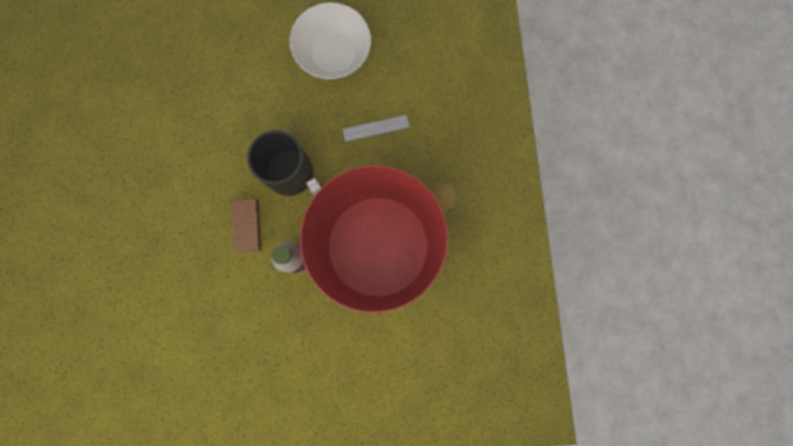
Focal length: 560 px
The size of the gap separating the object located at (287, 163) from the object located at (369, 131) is 7.7 centimetres.
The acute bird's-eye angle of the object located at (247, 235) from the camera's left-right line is 85°.
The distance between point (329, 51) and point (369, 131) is 18.6 centimetres.
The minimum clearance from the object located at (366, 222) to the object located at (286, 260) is 1.8 centimetres.
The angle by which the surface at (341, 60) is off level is 0°.
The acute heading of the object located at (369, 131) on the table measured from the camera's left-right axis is 13°.
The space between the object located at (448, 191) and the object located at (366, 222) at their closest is 2.4 centimetres.
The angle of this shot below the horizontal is 83°.
